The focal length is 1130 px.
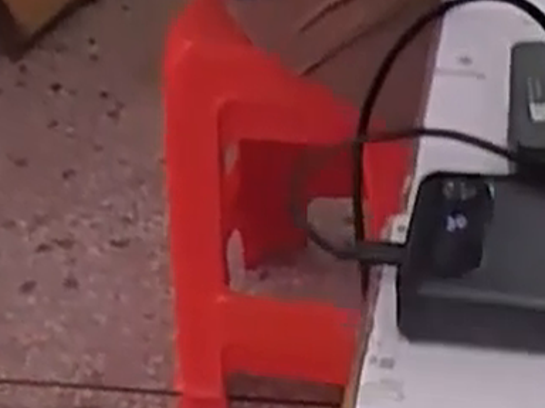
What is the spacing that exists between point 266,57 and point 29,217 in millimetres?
902

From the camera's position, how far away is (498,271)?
36.5 centimetres

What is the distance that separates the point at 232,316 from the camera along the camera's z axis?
4.495 feet

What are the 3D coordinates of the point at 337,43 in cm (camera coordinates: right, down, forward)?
(5.9, -14.7, 103.0)

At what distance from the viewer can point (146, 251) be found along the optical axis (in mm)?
1797

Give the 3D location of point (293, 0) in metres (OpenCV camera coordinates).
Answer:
(0.019, -0.189, 1.048)

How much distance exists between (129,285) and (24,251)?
0.226 meters

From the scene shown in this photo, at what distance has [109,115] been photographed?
2.179 metres

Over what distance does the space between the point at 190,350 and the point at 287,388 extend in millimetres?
137

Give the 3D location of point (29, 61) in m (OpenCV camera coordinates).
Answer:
(-0.506, -0.297, 2.385)

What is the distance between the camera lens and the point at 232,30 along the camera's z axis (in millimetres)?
1136

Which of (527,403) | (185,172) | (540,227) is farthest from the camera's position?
(185,172)

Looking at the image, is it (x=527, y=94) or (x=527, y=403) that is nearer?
(x=527, y=403)

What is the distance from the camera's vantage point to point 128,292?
5.569 ft

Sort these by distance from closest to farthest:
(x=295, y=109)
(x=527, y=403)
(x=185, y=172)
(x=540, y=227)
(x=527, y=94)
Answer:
(x=527, y=403)
(x=540, y=227)
(x=527, y=94)
(x=295, y=109)
(x=185, y=172)

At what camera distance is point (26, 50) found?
2.381 meters

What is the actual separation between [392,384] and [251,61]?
796mm

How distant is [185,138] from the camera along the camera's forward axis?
4.203 feet

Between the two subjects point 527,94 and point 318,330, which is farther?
point 318,330

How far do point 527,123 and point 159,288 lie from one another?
4.311ft

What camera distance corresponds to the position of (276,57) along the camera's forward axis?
1.095m

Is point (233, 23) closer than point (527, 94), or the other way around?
point (527, 94)

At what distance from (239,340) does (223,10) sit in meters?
0.444
